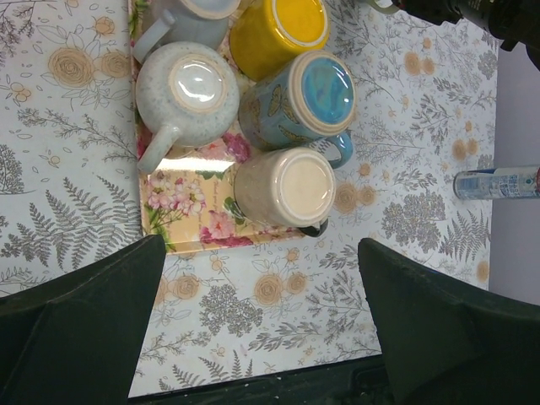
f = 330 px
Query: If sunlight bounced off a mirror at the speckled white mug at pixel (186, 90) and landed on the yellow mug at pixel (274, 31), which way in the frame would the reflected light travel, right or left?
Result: right
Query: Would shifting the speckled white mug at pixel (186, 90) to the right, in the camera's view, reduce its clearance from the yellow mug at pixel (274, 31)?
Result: yes
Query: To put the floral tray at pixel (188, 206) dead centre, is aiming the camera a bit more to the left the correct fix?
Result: yes
